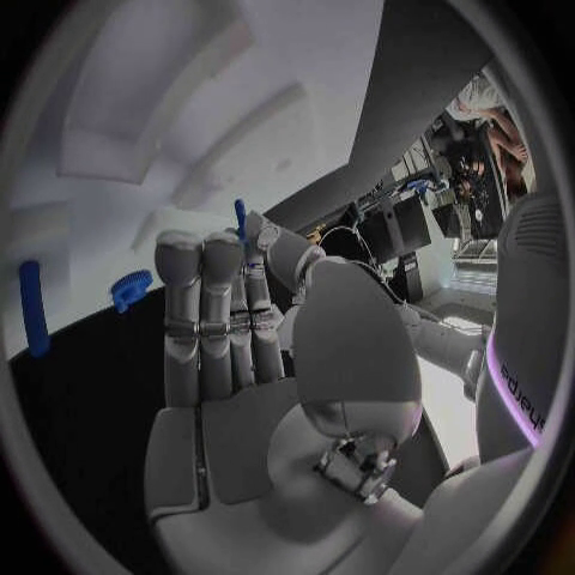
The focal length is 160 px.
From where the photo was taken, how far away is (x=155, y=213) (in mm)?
98

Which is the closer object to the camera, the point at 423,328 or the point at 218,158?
the point at 218,158

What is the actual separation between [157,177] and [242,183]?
0.248 feet

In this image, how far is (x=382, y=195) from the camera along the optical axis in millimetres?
876

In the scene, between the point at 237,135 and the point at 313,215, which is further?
the point at 313,215

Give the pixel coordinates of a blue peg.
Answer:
(34, 309)

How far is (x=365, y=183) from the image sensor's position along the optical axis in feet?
1.193

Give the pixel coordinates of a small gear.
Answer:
[131, 289]

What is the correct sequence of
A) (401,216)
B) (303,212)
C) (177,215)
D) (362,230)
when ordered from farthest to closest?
(362,230)
(401,216)
(303,212)
(177,215)

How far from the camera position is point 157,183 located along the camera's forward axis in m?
0.076

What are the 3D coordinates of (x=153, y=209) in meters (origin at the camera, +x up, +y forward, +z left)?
(0.047, 0.092, 0.097)

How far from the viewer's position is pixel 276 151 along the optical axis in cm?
11.2

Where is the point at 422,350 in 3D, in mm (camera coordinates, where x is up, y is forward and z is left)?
(-140, 329, -382)

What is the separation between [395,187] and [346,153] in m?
0.967

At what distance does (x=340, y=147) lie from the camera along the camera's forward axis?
147 millimetres

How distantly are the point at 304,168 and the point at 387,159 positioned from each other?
0.219 meters

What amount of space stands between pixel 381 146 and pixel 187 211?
26.9 centimetres

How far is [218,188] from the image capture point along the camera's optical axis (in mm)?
119

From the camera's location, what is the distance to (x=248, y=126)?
0.077 metres
